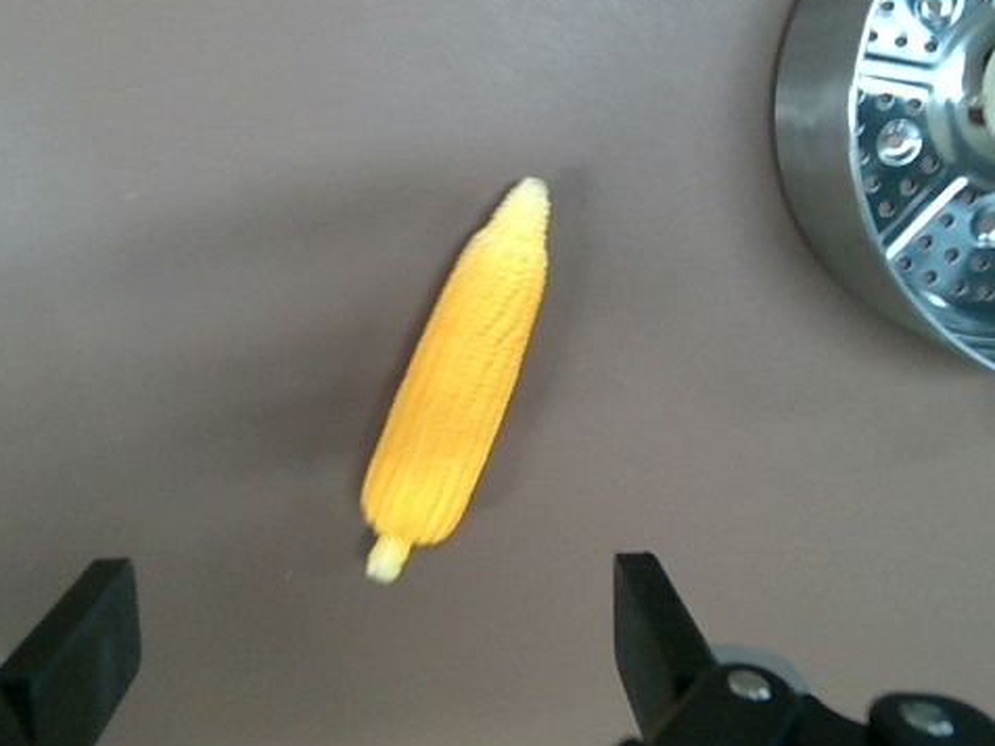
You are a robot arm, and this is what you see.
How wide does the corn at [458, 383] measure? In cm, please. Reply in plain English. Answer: The corn at [458, 383] is roughly 4.9 cm across.
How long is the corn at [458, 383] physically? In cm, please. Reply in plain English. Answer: Taking its longest dimension, the corn at [458, 383] measures about 21.4 cm.
